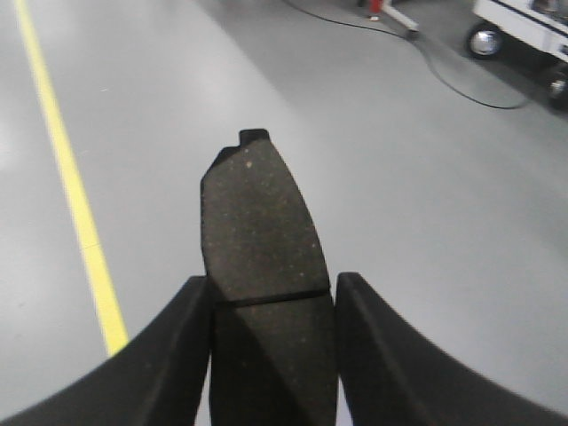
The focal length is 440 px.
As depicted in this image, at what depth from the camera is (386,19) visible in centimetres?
255.9

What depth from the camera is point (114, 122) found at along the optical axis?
1.81 metres

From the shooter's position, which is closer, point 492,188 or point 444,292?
point 444,292

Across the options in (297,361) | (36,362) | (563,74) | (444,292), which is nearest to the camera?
(297,361)

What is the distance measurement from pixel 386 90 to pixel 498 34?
668 mm

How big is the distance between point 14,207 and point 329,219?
1.05 m

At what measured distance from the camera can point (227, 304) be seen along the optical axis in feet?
0.39

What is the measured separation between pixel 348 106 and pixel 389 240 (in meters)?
0.76

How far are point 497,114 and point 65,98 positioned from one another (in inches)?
75.20

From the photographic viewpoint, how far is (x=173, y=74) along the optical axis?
2089 mm

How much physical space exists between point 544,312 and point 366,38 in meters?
1.69

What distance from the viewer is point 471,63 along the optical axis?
7.456ft

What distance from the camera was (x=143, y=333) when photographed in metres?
0.10

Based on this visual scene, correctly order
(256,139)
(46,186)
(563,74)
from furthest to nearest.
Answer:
(563,74) > (46,186) > (256,139)

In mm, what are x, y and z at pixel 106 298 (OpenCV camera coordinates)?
(-476, 297, 1244)

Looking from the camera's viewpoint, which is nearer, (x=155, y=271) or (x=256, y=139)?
(x=256, y=139)

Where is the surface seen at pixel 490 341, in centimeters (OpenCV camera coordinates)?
(59.2, 40.5, 120.9)

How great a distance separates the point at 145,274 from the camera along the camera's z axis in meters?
1.30

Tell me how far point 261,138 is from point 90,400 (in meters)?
0.10

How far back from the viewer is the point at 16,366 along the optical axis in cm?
110.3

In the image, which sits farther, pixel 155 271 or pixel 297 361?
pixel 155 271

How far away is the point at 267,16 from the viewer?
8.474 feet

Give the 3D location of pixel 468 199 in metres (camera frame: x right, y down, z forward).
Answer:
(0.698, 0.020, 1.588)
